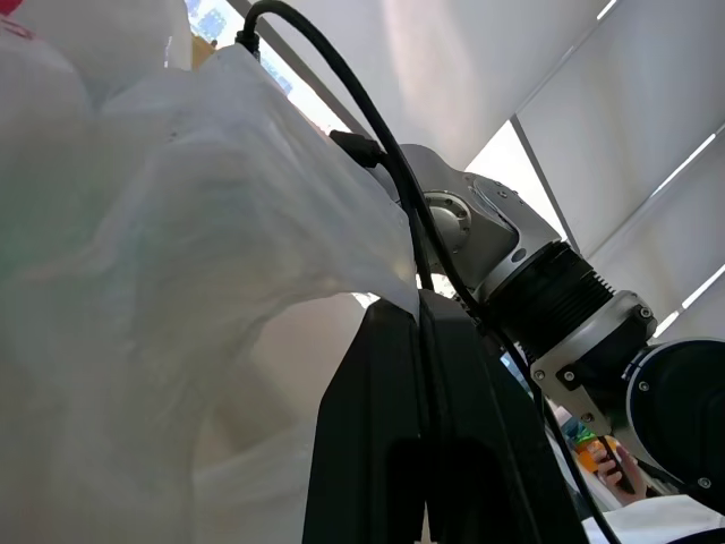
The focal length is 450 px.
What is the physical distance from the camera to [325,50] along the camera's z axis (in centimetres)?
17.3

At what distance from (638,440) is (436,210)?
0.449 ft

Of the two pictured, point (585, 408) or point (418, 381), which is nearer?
point (418, 381)

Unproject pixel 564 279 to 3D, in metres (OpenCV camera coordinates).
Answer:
(0.098, 0.003, 0.218)

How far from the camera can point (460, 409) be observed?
0.062m

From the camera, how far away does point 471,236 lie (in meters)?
0.227

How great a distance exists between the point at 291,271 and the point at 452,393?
56 millimetres

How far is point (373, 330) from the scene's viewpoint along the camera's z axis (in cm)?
7.7

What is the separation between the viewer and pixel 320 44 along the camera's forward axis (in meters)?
0.173

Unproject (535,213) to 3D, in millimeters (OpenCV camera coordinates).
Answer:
(92, -33, 241)

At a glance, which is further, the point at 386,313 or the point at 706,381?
the point at 706,381

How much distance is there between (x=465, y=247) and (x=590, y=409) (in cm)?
10.1

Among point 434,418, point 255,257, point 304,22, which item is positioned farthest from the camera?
point 304,22

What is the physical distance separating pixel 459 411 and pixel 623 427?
0.611ft

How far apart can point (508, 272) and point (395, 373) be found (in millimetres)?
171

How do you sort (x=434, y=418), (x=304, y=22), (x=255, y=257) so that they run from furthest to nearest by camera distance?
(x=304, y=22), (x=255, y=257), (x=434, y=418)

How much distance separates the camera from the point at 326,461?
0.061 m

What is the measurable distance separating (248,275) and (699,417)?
188 millimetres

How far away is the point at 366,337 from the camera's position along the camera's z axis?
0.250 ft

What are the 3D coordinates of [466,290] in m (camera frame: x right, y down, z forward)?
(0.051, 0.008, 0.225)

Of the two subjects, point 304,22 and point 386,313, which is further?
point 304,22

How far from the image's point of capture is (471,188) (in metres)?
0.238

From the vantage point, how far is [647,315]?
0.208 m
